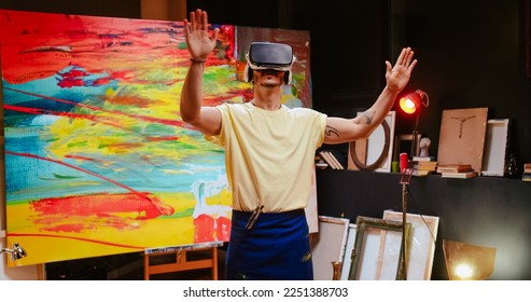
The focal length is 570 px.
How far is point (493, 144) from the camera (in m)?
3.439
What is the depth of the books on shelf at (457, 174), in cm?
346.7
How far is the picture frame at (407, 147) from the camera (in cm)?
404.7
